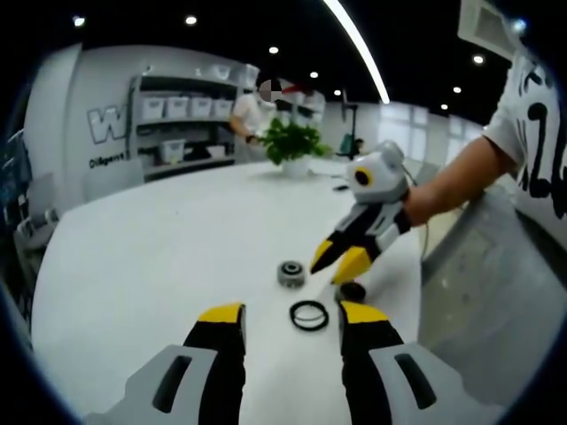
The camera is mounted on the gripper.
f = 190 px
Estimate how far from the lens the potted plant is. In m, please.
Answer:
0.86 meters
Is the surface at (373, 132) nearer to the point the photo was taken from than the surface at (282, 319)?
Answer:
no
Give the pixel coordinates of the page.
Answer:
I'd need a view that shows the page, and this one doesn't.
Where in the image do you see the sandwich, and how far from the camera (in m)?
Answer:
The camera can't see the sandwich from here.
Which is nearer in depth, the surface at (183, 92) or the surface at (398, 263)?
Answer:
the surface at (398, 263)
